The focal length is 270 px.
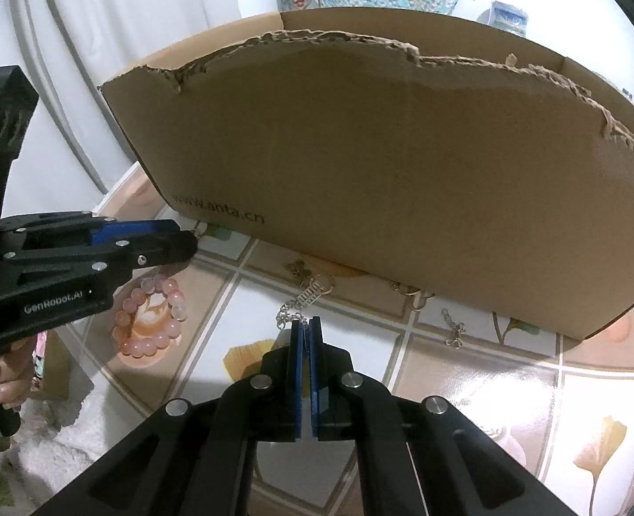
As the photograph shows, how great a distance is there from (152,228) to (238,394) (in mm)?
118

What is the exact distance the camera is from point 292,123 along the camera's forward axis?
7.1 centimetres

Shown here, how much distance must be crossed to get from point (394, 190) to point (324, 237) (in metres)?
0.044

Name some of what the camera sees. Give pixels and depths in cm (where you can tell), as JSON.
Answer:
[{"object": "tag", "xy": [306, 299], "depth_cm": 13.3}, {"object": "short chain", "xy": [454, 330]}, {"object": "butterfly charm", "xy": [299, 270], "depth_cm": 14.0}]

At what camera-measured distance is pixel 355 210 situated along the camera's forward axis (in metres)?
0.093

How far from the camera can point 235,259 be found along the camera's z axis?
0.490 feet

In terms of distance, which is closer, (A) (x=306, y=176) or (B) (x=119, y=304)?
(A) (x=306, y=176)

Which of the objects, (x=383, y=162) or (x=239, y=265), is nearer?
(x=383, y=162)

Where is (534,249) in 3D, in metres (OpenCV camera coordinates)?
(0.070, -0.003, 0.067)

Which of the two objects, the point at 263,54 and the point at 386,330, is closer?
the point at 263,54

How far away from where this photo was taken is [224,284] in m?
0.142

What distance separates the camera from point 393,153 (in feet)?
0.219

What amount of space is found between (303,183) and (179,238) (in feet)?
0.281

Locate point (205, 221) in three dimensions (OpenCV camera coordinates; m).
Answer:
(-0.071, -0.023, 0.162)

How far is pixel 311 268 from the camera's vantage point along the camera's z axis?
13.9 cm

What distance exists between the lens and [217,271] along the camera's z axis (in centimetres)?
14.7

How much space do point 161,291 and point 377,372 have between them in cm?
12.8

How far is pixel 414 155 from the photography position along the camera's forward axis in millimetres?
65
